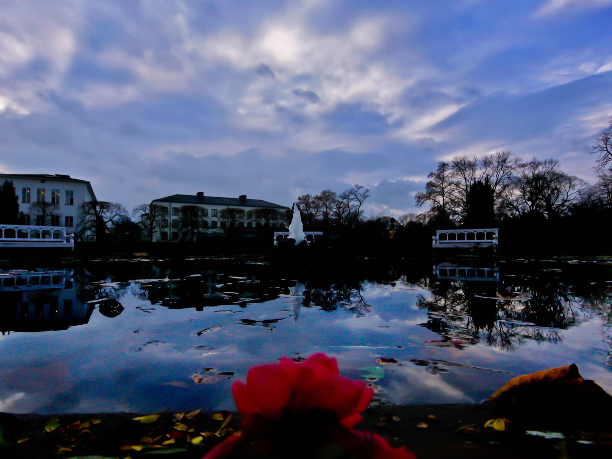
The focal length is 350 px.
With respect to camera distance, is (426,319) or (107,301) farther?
(107,301)

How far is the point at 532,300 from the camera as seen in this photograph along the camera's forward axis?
5570 millimetres

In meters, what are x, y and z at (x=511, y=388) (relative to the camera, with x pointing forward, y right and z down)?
(1.98, 1.14, 0.89)

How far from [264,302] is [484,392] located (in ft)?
12.2

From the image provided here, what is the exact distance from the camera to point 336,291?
6.78 metres

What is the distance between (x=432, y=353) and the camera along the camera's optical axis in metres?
2.96

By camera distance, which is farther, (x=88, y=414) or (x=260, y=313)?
(x=260, y=313)

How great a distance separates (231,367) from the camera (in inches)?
102

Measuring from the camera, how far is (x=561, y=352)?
300cm

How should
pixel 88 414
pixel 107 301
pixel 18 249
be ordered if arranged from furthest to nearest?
pixel 18 249 > pixel 107 301 > pixel 88 414

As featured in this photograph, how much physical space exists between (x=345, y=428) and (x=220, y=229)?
78503 mm

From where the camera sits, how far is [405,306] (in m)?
5.23

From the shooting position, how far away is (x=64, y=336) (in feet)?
11.3

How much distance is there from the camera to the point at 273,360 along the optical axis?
285 cm

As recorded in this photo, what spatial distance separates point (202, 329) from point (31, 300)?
3689 millimetres

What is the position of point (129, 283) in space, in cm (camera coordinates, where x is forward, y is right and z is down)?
(814, -413, 128)

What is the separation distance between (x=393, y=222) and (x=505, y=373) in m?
25.4

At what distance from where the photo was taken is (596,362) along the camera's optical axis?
276cm

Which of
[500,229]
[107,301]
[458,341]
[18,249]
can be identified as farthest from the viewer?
[500,229]

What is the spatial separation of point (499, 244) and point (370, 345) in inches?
1011

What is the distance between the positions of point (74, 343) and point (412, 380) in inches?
118

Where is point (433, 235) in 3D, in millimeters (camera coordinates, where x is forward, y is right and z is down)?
(29407, 10429, 569)

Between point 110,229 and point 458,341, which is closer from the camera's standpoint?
point 458,341
